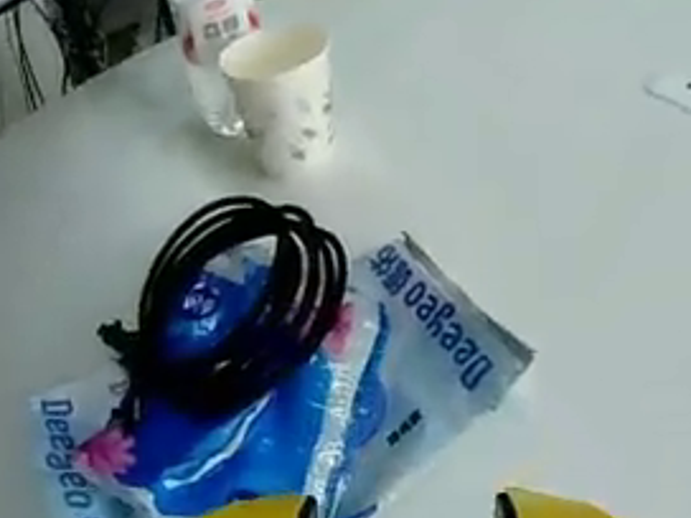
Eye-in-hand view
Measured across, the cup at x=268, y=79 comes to 2.1 in.
